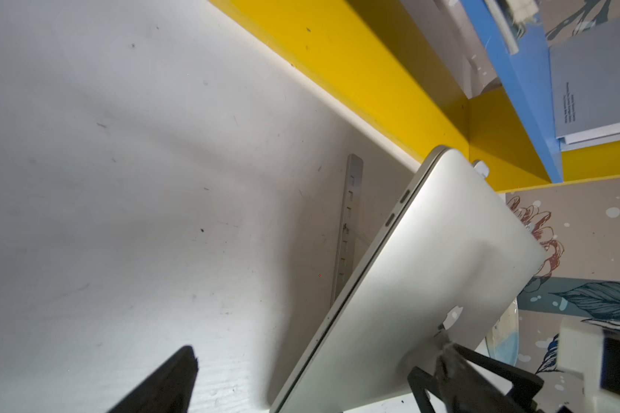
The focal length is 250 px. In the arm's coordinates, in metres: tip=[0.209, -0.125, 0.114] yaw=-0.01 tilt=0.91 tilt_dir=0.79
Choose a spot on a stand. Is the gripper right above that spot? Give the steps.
Stand: at (347, 231)
Going straight down, the gripper lands at: (217, 310)
Gap right in the picture ≈ 0.131 m
Gap up in the picture ≈ 0.058 m
Picture right, in the arm's axes = (cos(yaw), sin(yaw)) = (cos(-0.01), sin(-0.01)) = (1.000, -0.010)
Picture up, in the arm's axes = (-sin(yaw), cos(yaw)) = (0.010, 1.000)
Move = gap right · picture right + gap up · picture up = 0.131 · (1.000, -0.010) + 0.058 · (0.010, 1.000) = (0.132, 0.057) m
Target = tip + move = (0.209, -0.125) + (0.132, 0.057) = (0.341, -0.068) m
Length of the move = √(0.132² + 0.057²) = 0.144 m
Lined up (within 0.02 m)? 0.144 ≥ 0.02, so no
